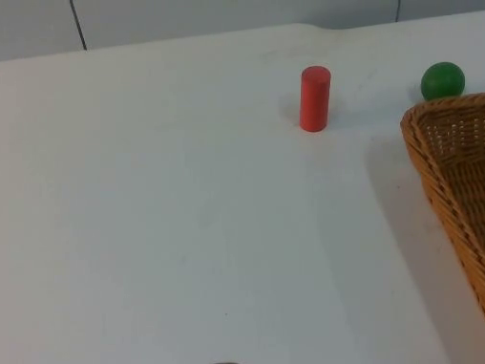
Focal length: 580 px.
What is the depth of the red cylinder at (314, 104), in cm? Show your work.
Actual span ≈ 6.7 cm
Edge pixels: (312, 131), (317, 66)
Span in the image = √((317 - 312)² + (131 - 66)²) = 65 px
Distance from the camera = focal length × actual span / span in the image = 580 × 6.7 / 65 = 59.8 cm
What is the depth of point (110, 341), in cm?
46.9
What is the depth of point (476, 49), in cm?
72.4
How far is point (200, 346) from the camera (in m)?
0.463
